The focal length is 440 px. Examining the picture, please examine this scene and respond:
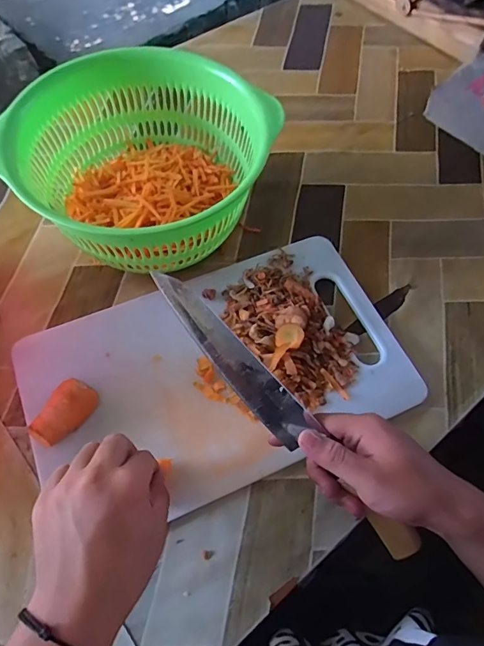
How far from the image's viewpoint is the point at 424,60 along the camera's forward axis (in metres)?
0.640

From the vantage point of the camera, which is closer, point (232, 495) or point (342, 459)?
point (342, 459)

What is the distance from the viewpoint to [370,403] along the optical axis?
0.380 meters

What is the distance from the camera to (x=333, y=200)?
504 millimetres

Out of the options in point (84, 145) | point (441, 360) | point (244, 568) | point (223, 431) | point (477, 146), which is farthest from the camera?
point (477, 146)

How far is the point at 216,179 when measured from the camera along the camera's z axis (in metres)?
0.458

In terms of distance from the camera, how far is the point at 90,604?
0.231 meters

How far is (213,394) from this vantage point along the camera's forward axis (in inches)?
15.04

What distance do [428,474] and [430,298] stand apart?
0.205m

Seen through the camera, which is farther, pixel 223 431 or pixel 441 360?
pixel 441 360

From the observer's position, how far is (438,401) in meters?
0.391

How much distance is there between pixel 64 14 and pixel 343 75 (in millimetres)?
2198

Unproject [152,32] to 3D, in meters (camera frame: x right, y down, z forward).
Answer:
(-0.439, -1.430, 2.185)

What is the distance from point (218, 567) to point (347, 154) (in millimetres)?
470

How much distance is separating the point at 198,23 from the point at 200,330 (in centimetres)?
251.2

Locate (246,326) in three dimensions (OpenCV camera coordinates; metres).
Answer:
(0.004, 0.003, 0.406)

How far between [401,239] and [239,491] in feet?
1.037

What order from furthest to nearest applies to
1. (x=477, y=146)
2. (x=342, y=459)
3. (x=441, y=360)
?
(x=477, y=146), (x=441, y=360), (x=342, y=459)

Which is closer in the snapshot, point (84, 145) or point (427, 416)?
point (427, 416)

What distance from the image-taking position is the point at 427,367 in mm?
404

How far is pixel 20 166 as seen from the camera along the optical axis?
0.368 metres

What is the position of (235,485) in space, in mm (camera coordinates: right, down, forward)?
(-5, 131, 353)

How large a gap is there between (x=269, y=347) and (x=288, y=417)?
0.082 m
